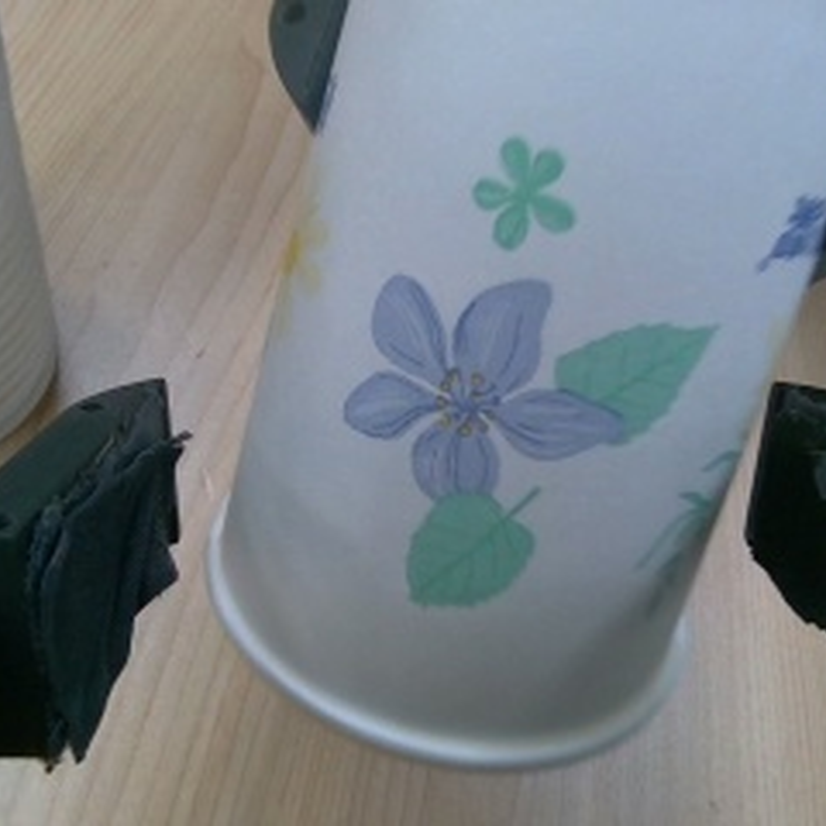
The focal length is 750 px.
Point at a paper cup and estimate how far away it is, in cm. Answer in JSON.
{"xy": [583, 163], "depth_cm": 6.5}
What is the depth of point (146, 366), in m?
0.21
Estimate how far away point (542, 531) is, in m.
0.08
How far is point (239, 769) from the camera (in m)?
0.16
